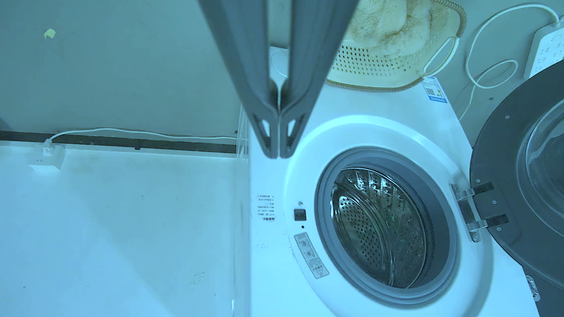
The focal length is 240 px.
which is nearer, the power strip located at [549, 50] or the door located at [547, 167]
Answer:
The door
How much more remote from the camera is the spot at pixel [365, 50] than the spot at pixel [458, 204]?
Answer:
12.1 centimeters
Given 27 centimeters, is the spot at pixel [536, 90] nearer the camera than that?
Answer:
No
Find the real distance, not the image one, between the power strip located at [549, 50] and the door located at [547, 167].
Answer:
56.5 centimeters
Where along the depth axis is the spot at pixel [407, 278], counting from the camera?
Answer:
55.5 centimeters
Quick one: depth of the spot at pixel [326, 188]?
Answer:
48.9 centimeters
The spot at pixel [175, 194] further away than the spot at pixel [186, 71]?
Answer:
Yes
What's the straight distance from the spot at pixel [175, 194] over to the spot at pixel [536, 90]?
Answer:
109.1 centimeters
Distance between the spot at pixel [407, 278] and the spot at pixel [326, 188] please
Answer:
31.3 centimeters
